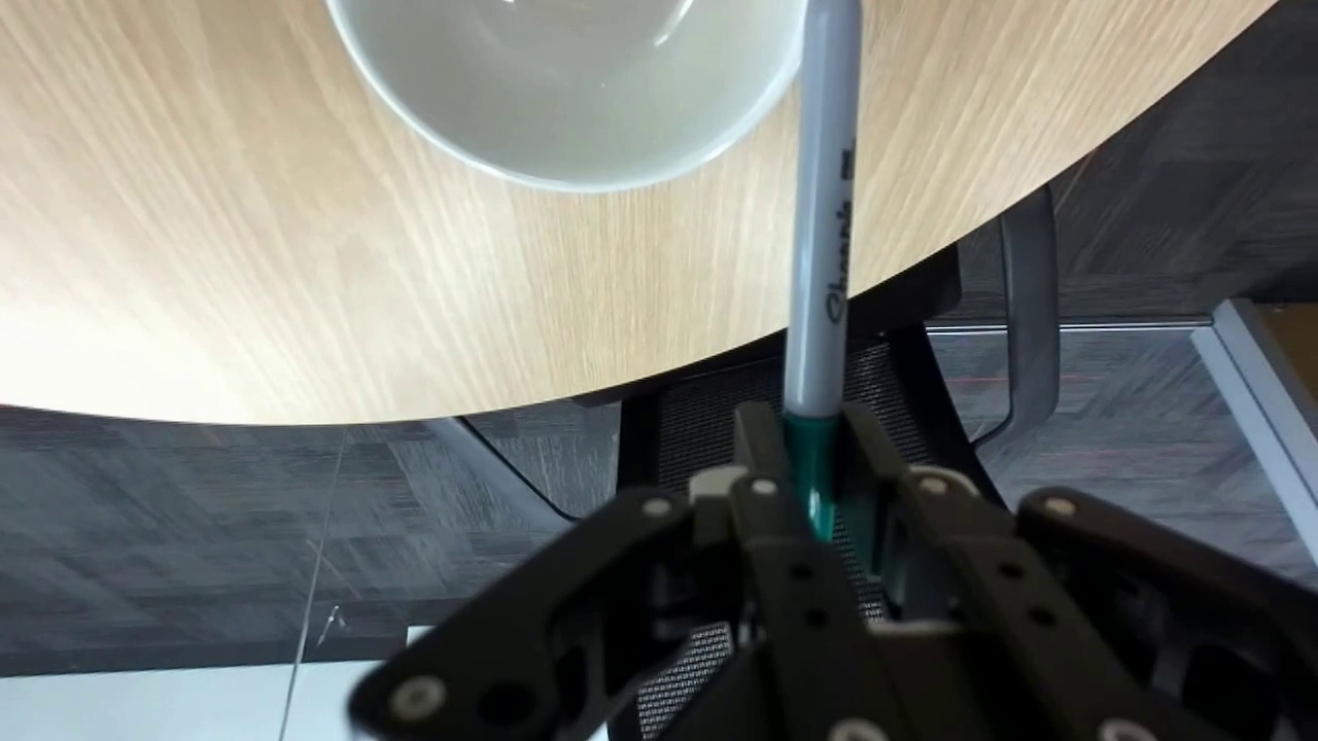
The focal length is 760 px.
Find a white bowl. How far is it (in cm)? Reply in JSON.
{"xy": [583, 94], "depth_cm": 26.0}
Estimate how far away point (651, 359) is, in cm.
45.9
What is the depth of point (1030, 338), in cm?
64.8
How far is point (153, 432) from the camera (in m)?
2.03
